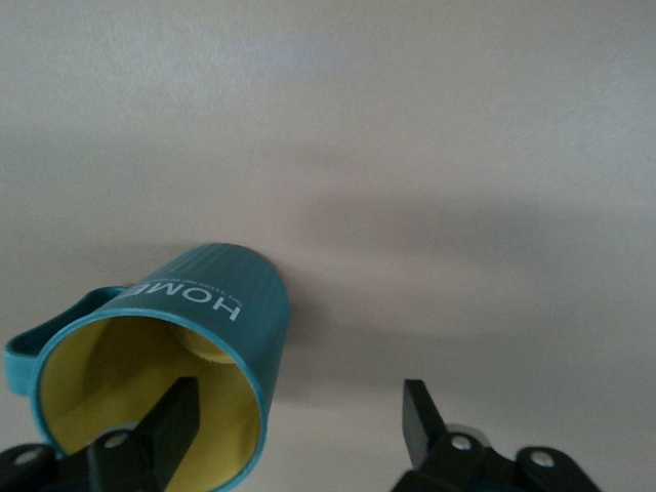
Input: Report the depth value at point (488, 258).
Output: 8.7 inches.
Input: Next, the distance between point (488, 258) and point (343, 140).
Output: 4.1 inches.
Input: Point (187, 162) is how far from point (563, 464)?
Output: 8.0 inches.
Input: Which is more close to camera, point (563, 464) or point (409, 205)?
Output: Point (563, 464).
